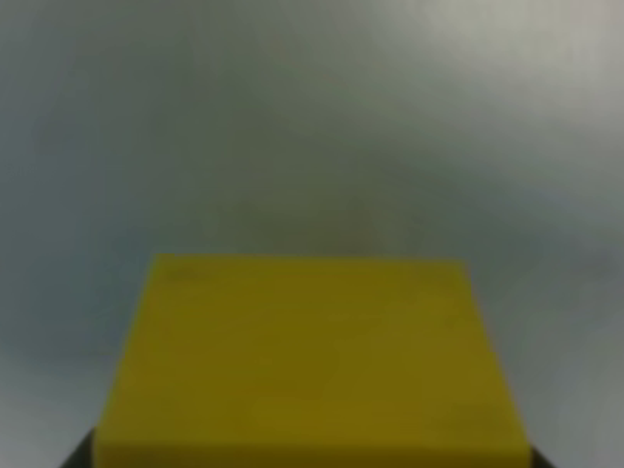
what depth is the spot at (x=519, y=132) at
0.132 m
camera to the spot at (x=133, y=289) distance pls
0.140 m
How far do you reckon the spot at (x=484, y=200) is from the spot at (x=356, y=226)?
0.019 m
How much distance separates the camera from the spot at (x=356, y=226)?
0.137 m
Estimate the true distance between the spot at (x=133, y=289) and the spot at (x=519, y=132).
0.061 m
camera to the spot at (x=502, y=340) distance pls
0.145 m
Give me the range from the camera to the spot at (x=235, y=244).
0.138 m
Give the depth of the spot at (x=484, y=200) relative to the camera.
0.136 m
